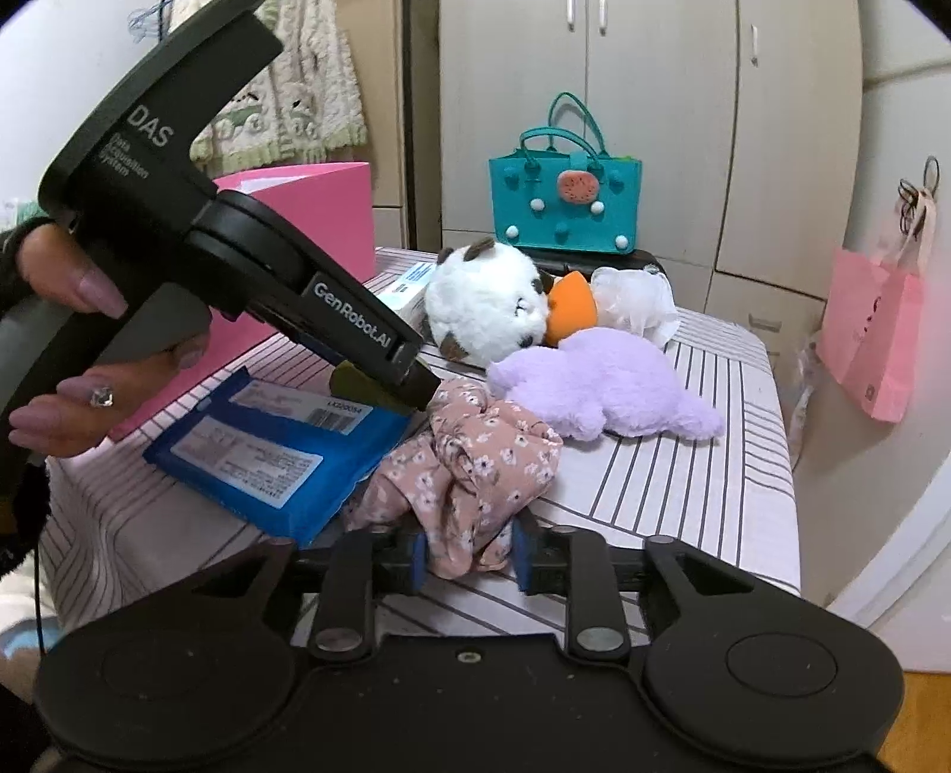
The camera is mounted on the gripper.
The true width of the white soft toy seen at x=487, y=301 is 7 cm.
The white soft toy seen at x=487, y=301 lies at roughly 23 cm from the camera.
